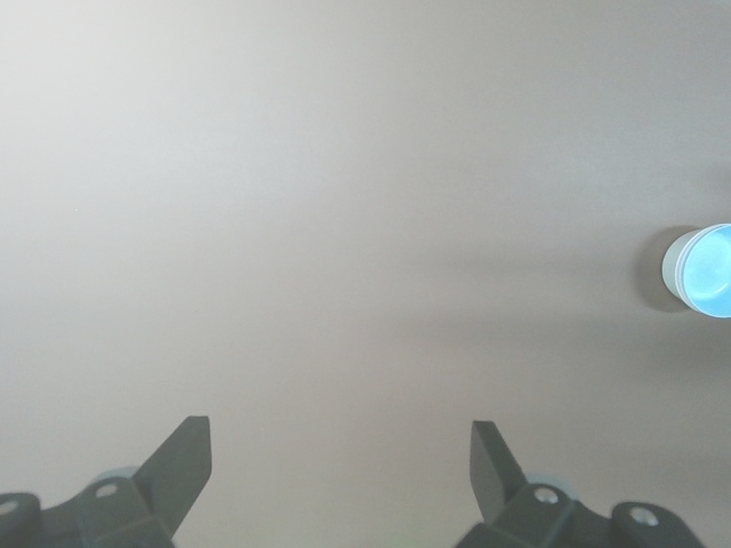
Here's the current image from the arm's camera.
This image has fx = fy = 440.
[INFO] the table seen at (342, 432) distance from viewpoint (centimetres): 64.7
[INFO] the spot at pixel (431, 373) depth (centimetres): 63.1
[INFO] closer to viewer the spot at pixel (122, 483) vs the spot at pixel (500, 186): spot at pixel (122, 483)
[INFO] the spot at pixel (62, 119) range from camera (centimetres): 57.6
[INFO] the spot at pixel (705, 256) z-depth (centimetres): 57.4
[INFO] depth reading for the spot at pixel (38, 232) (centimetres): 60.0
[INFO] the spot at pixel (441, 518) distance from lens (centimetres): 67.0
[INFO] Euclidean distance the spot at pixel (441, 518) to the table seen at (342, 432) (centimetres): 20.7
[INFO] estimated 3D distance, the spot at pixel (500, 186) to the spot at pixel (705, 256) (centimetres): 28.1
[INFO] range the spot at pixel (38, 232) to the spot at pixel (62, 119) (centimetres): 15.6
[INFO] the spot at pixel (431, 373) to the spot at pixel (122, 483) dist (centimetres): 55.0
